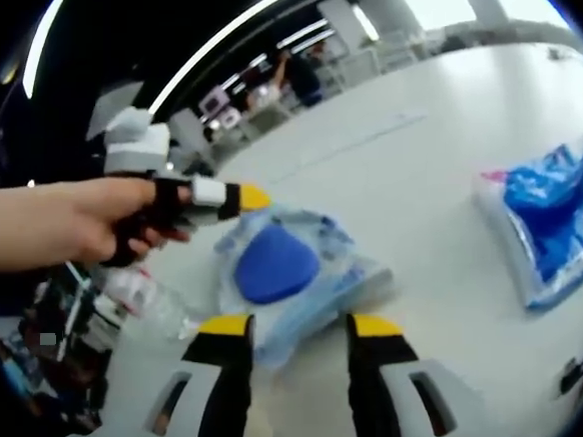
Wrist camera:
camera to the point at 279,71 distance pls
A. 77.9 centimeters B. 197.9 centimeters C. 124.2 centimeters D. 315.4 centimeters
B.

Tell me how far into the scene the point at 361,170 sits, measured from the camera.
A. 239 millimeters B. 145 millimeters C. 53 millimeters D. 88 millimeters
A.

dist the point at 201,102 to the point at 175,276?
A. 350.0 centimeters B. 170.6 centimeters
A.

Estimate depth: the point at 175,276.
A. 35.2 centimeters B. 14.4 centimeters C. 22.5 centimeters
A.

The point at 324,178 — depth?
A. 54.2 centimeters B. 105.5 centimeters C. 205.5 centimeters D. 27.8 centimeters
D.

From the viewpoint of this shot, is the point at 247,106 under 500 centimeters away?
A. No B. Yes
B.

